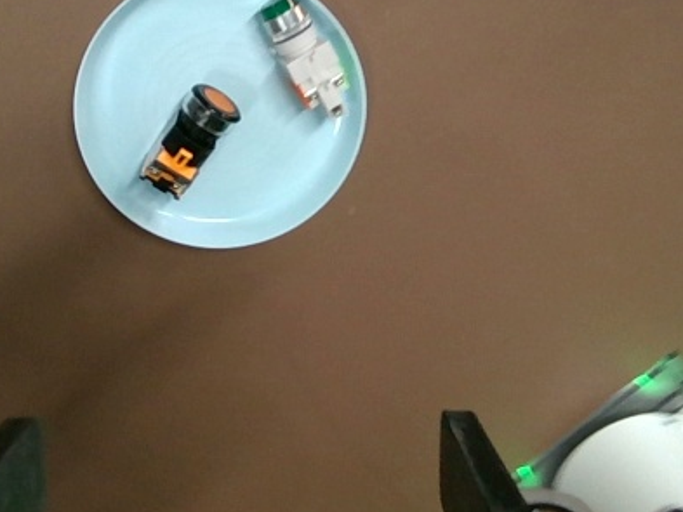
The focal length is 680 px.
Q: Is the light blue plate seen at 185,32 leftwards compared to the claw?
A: Yes
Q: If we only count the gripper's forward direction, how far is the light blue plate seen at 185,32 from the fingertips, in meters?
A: 0.268
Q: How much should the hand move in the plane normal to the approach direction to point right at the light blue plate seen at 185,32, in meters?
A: left by 0.055; up by 0.128
